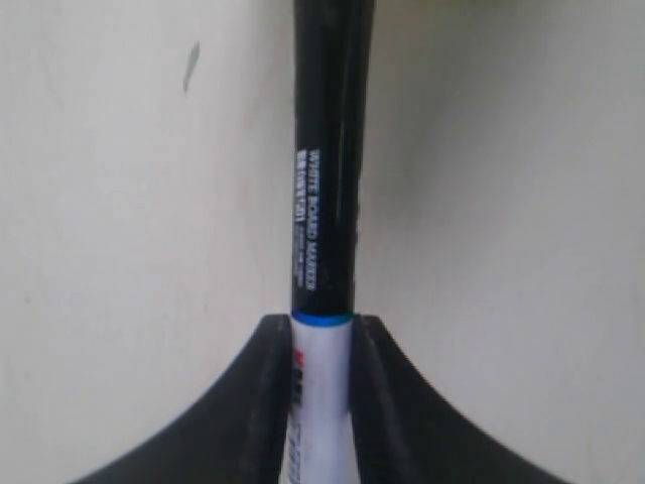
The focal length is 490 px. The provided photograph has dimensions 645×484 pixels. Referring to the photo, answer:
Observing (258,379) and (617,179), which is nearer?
(258,379)

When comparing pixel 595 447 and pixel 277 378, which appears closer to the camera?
pixel 277 378

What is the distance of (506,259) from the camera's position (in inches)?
5.54

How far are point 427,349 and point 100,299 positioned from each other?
4.33 inches

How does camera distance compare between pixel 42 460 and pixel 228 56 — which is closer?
pixel 228 56

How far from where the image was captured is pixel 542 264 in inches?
5.48

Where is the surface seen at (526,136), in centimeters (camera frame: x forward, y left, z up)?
(13.2, -5.4, 2.2)

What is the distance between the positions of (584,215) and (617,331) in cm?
3.5

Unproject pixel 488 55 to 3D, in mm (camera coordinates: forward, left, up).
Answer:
(128, -43, 42)

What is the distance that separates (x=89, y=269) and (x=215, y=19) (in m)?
0.092

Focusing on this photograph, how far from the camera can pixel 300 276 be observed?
103 millimetres

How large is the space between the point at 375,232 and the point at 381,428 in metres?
0.076

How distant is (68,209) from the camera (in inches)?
6.46

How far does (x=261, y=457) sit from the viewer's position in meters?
0.064

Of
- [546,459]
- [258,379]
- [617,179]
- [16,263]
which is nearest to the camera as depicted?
[258,379]

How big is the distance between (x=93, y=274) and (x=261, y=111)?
0.268 feet

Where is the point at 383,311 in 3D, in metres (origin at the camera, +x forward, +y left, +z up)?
(0.152, -0.019, -0.028)

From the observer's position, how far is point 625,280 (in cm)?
13.6

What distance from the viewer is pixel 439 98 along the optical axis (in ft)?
0.437

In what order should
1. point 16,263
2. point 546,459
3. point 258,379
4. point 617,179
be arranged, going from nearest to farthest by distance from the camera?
point 258,379 < point 617,179 < point 546,459 < point 16,263

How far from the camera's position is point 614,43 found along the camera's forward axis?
0.122 m

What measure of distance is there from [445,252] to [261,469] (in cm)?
9.4

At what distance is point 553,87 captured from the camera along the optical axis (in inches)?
5.02
